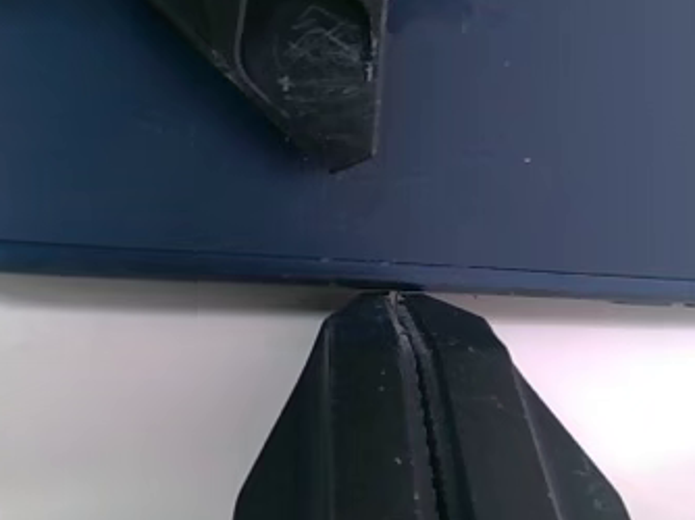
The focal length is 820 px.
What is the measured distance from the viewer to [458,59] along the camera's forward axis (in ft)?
0.328

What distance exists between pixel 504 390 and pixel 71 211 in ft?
0.153

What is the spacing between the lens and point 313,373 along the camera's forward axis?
0.073 meters

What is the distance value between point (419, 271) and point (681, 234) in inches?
1.70

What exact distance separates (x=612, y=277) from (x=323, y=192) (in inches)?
1.75

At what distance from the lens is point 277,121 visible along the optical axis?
8.3 centimetres

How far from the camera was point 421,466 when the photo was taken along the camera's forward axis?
0.210 ft

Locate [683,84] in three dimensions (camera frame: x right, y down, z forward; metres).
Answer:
(0.047, -0.025, 0.117)

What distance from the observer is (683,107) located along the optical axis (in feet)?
0.383

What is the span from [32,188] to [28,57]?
0.52 inches

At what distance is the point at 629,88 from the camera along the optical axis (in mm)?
112

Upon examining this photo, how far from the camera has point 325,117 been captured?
8.4 centimetres

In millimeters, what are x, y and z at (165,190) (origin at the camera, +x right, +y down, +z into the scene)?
(-19, -7, 87)

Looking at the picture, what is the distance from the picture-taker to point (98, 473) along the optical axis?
97mm

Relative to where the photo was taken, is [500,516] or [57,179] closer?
[500,516]

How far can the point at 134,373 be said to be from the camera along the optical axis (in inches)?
3.96

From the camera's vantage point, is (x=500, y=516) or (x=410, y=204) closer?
(x=500, y=516)

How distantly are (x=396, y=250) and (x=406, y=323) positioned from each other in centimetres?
1.8

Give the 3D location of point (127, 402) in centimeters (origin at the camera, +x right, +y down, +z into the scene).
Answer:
(-2.7, 1.7, 10.0)

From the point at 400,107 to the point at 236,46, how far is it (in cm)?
2.6

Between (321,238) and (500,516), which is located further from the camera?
(321,238)
